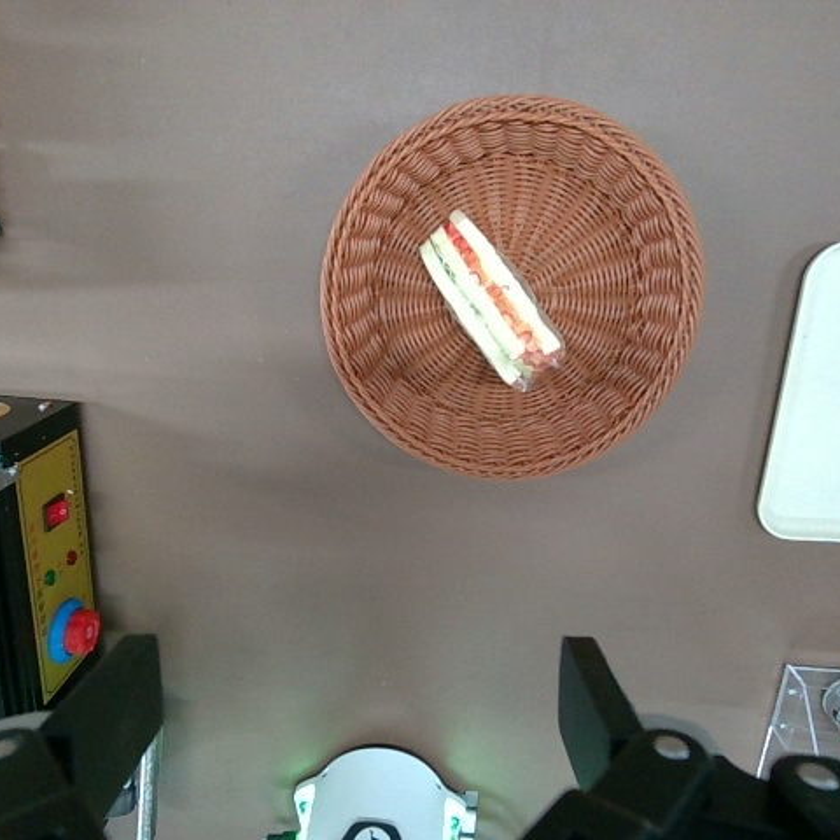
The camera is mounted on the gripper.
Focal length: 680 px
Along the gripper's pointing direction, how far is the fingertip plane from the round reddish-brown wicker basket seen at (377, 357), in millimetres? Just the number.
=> 425
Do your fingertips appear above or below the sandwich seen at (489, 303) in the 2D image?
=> below
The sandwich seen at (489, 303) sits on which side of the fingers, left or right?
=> right
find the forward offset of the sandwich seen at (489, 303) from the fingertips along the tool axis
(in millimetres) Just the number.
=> 339
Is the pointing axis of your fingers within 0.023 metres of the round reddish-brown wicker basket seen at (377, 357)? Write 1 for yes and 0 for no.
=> 0
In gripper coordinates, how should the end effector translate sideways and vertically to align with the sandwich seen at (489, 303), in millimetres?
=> right by 66, then up by 87
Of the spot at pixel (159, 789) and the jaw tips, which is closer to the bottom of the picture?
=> the spot at pixel (159, 789)
